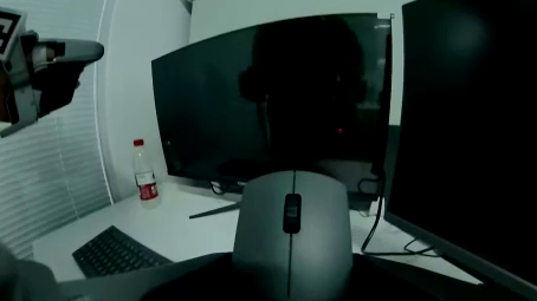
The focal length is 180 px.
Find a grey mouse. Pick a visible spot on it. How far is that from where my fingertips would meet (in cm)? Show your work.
Where the fingertips would meet: pixel (283, 255), depth: about 10.7 cm
Grey mouse: pixel (291, 250), depth: about 7.3 cm
Forward = object depth - fingertip depth = 7.3 - 10.7 = -3.4 cm
Right of the fingertips: about 0.6 cm
Down from the fingertips: about -1.9 cm
Distance = sqrt(forward^2 + right^2 + down^2) = sqrt((-3.4)^2 + 0.6^2 + (-1.9)^2) = 3.9 cm
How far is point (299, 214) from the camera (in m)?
0.079
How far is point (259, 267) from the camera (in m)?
0.073
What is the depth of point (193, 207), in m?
0.512
